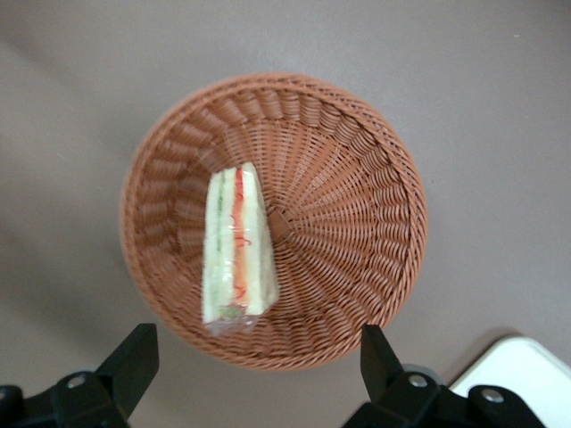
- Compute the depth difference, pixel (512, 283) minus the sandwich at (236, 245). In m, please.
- 0.092m.
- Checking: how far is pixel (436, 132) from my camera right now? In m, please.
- 0.358m.
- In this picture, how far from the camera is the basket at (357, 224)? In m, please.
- 0.371m.
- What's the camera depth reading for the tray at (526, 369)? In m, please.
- 0.411m.
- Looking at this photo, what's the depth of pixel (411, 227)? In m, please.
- 0.322m.
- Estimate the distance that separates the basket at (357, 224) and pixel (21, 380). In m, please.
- 0.456m.
